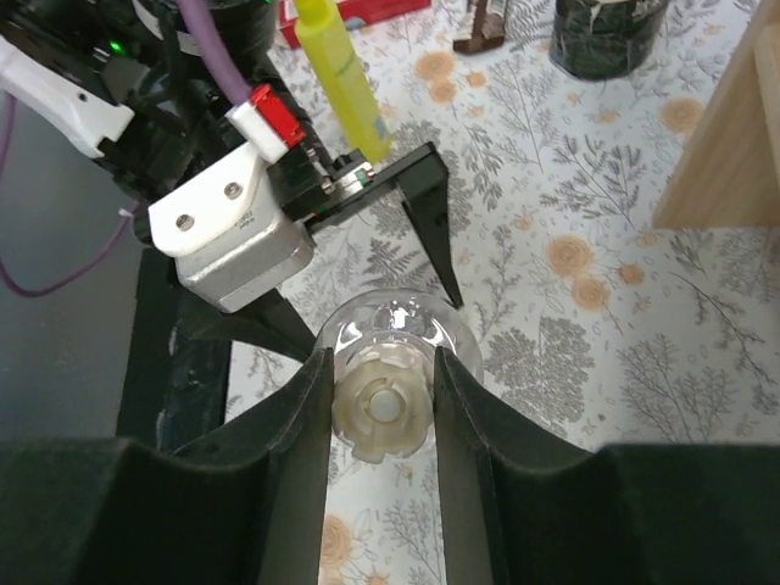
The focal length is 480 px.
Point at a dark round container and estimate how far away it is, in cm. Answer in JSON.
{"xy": [602, 39], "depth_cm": 44.1}
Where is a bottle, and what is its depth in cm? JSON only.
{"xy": [321, 31], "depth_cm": 37.6}
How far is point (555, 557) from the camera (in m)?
0.051
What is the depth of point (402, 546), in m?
0.386
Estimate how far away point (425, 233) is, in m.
0.248
